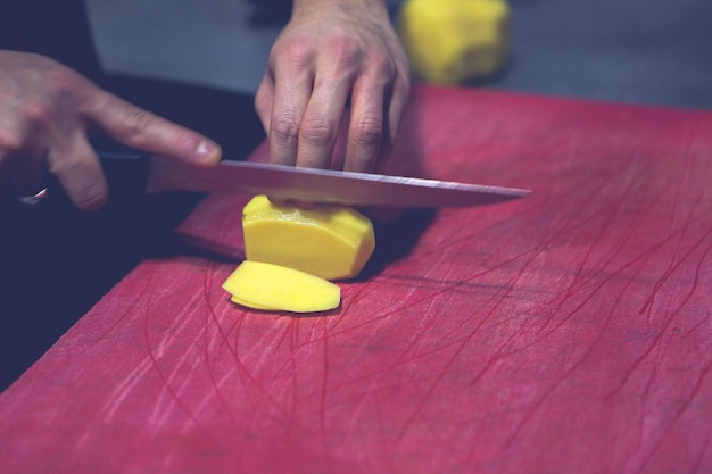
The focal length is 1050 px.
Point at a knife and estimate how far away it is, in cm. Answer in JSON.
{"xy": [317, 185], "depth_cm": 58.1}
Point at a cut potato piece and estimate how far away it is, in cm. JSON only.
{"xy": [308, 238], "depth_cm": 59.2}
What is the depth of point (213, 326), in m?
0.583
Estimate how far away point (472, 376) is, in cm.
54.6
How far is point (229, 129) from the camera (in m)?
0.774
